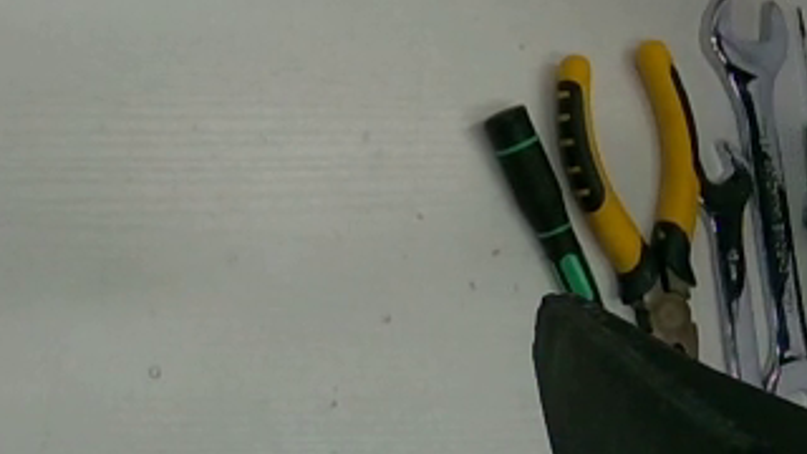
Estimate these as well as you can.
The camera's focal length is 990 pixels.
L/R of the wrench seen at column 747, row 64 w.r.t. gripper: right
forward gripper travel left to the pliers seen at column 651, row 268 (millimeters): 132
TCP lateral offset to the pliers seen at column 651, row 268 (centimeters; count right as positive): 15
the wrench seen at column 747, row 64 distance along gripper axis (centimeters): 21
